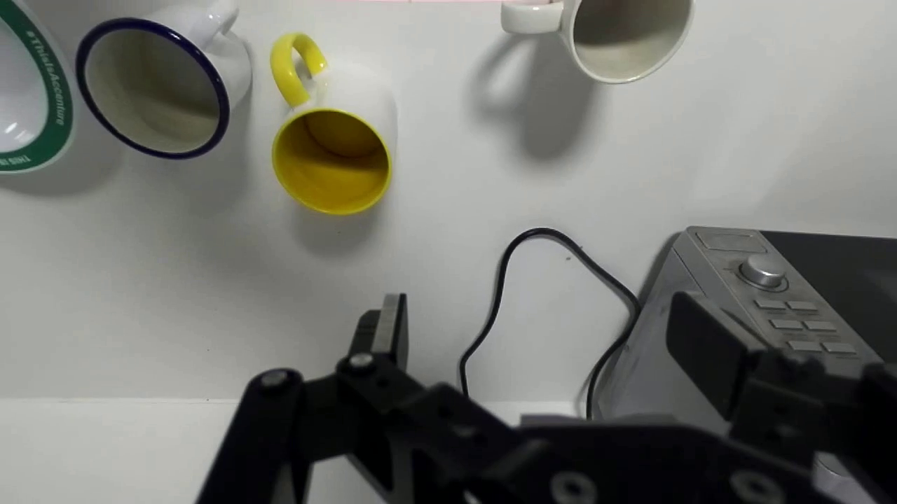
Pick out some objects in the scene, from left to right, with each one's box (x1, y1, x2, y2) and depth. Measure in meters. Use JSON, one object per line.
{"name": "green and white bowl", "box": [0, 0, 74, 174], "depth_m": 0.351}
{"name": "white mug", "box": [76, 0, 252, 159], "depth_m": 0.376}
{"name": "yellow and white mug", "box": [271, 33, 397, 215], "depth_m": 0.417}
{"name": "white mug", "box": [501, 0, 693, 84], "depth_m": 0.330}
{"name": "silver microwave", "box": [589, 227, 897, 503], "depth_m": 0.412}

